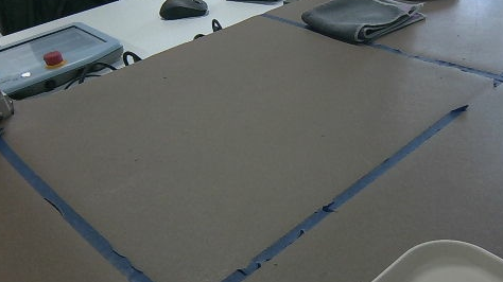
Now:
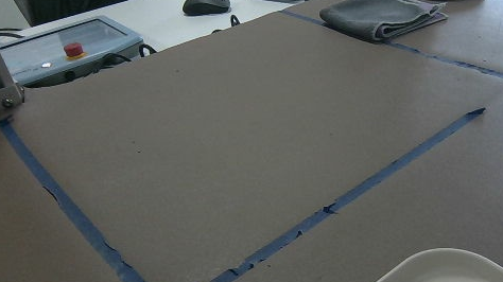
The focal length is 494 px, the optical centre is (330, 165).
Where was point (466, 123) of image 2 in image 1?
[451, 120]
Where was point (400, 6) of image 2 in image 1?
[380, 7]
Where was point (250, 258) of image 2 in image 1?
[257, 258]
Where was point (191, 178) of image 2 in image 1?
[191, 184]
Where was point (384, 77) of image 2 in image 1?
[369, 78]
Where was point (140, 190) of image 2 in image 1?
[142, 197]
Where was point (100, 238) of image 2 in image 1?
[107, 245]
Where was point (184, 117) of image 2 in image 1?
[177, 123]
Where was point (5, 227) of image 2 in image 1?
[11, 239]
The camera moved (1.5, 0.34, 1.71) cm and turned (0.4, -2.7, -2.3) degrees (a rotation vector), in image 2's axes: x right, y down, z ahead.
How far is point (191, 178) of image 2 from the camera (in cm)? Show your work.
In image 1: (191, 184)
Lens distortion: small
Corrected for the turn = (191, 184) rotated by (-0.4, 2.7, 2.3) degrees = (215, 182)
Disparity in x = 215 - 191 = 24 px
Pixels from centre = 215 - 330 = -115 px
Depth = (focal length × move right - pixels from centre × move ahead) / disparity = (494 × 1.5 - (-115) × 1.71) / 24 = (741 - (-196.65)) / 24 = 937.65 / 24 = 39.1 cm
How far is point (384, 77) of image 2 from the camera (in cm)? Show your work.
In image 1: (369, 78)
Lens distortion: small
Corrected for the turn = (369, 78) rotated by (-0.4, 2.7, 2.3) degrees = (396, 83)
Disparity in x = 396 - 384 = 12 px
Pixels from centre = 396 - 330 = 66 px
Depth = (focal length × move right - pixels from centre × move ahead) / disparity = (494 × 1.5 - 66 × 1.71) / 12 = (741 - 112.86) / 12 = 628.14 / 12 = 52.3 cm
